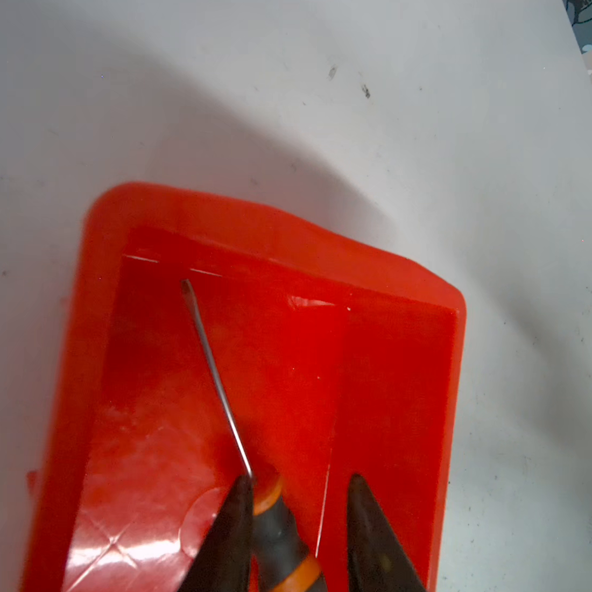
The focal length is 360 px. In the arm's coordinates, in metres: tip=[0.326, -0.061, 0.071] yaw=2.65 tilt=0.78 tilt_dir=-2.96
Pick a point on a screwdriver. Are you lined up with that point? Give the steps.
Screwdriver: at (290, 579)
Spot straight below the gripper: (203, 425)
Offset right in the picture ≈ 0.022 m
Offset up in the picture ≈ -0.052 m
Picture right, in the arm's axes = (cos(yaw), sin(yaw)) = (cos(2.65), sin(2.65)) = (-0.882, 0.472)
Picture up, in the arm's axes = (-sin(yaw), cos(yaw)) = (-0.472, -0.882)
Move = offset right × picture right + offset up × picture up = 0.022 × (-0.882, 0.472) + (-0.052) × (-0.472, -0.882) = (0.005, 0.056) m
Goal = tip + move = (0.326, -0.061) + (0.005, 0.056) = (0.331, -0.005) m
Length of the move = √(0.005² + 0.056²) = 0.056 m
Lined up (within 0.02 m)? 0.056 ≥ 0.02, so no
